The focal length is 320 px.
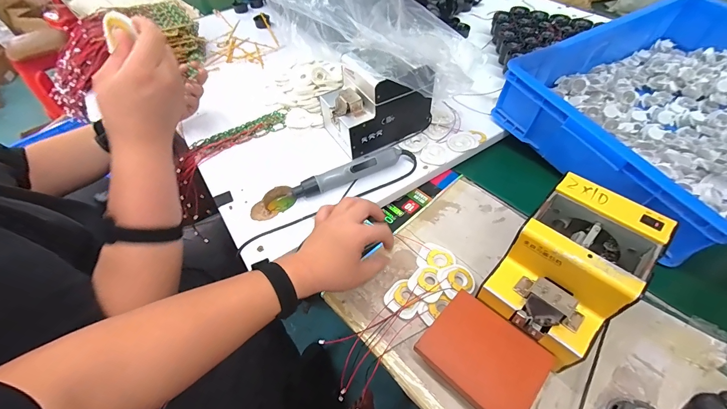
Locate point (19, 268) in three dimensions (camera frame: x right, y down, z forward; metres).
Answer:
(-0.358, 0.067, 0.333)

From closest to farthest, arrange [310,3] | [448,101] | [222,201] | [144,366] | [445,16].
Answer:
[144,366]
[310,3]
[222,201]
[448,101]
[445,16]

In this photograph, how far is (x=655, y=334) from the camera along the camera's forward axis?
417mm

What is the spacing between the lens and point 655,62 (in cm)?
72.6

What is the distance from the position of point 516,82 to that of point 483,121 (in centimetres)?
10.8

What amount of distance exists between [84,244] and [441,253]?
1.705ft

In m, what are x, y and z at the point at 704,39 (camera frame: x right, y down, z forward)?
(0.796, -0.386, 0.746)

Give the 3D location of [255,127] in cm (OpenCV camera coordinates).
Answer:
(-23.1, -16.6, 68.7)

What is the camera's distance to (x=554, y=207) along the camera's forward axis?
16.40 inches

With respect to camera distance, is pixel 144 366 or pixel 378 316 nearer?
pixel 144 366

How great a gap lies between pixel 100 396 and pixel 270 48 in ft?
3.036

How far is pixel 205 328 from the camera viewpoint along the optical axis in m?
0.308

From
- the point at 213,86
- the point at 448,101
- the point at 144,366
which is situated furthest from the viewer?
the point at 213,86

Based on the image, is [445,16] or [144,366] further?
[445,16]

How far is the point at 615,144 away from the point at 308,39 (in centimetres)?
53.3

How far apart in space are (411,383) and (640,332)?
0.312m

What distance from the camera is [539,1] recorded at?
1.046 meters

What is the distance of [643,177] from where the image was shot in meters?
0.465

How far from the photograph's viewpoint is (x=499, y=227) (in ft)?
1.784

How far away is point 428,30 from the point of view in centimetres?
74.3

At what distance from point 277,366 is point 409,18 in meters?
0.766

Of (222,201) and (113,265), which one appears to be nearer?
(113,265)

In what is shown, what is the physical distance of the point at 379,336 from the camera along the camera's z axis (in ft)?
1.434
